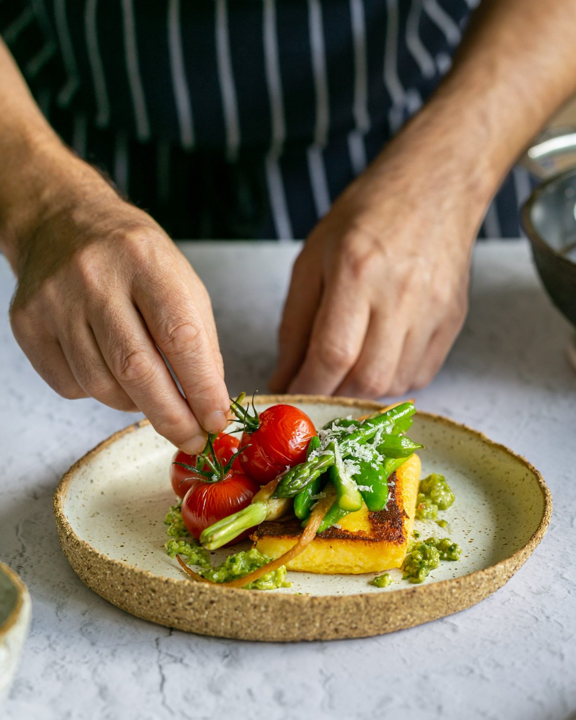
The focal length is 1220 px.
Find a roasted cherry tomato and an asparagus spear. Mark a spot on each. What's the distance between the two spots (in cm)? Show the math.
Roasted cherry tomato: pixel (274, 441), depth: about 60.5 cm
Asparagus spear: pixel (345, 449), depth: about 59.6 cm
Offset across the image: about 3.5 cm
Depth offset = 60.5 - 59.6 = 0.9 cm
Straight-line distance = sqrt(offset across the image^2 + depth offset^2) = sqrt(3.5^2 + 0.9^2) = 3.6 cm
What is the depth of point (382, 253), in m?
0.758
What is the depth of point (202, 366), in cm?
59.7
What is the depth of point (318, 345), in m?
0.742
